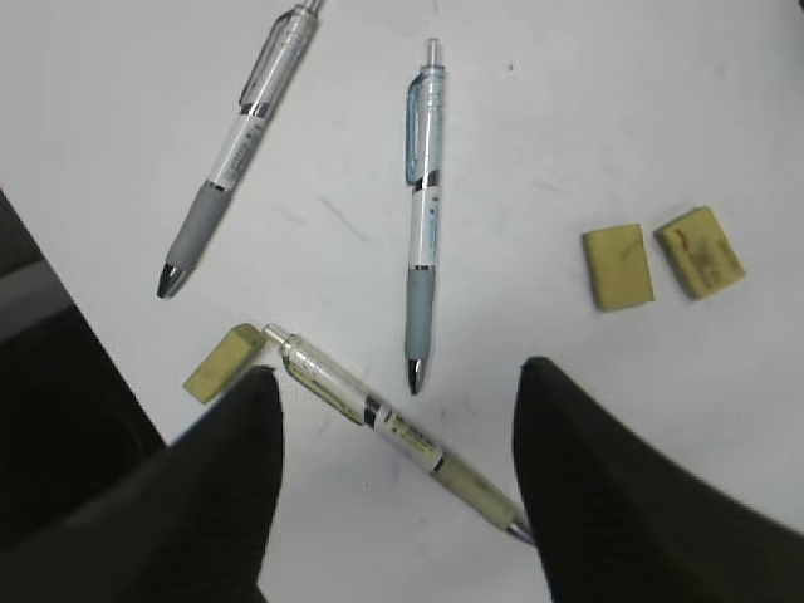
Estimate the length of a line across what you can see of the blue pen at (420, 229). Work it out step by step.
True size ≈ 14.9 cm
Opposite edges: (414, 393), (427, 41)
Apparent size = √((427 − 414)² + (393 − 41)²) = 352 px
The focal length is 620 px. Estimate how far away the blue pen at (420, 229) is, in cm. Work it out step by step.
Depth = focal length × true size / apparent size = 620 × 14.9 / 352 = 26.2 cm
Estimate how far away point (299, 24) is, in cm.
25.3
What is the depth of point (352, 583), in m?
0.277
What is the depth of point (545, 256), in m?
0.262
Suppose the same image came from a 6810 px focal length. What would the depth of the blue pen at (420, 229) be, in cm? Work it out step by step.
Depth = focal length × true size / apparent size = 6810 × 14.9 / 352 = 288.3 cm
